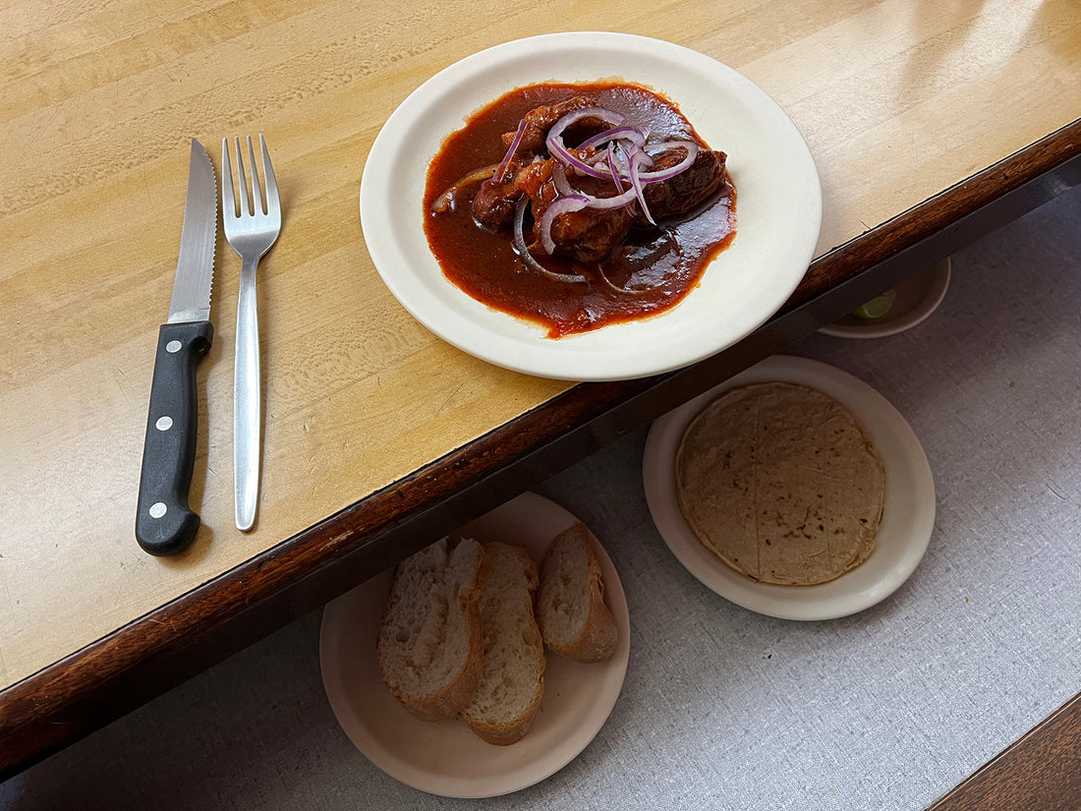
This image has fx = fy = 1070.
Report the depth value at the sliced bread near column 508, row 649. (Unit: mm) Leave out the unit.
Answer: 641
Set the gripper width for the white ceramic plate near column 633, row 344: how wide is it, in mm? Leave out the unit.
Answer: 226
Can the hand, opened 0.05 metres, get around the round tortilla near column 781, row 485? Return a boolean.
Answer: False
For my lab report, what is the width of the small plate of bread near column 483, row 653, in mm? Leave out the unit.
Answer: 187
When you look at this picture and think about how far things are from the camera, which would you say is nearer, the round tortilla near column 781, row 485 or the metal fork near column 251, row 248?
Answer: metal fork
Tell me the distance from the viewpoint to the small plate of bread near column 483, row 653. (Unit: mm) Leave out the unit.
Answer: 636
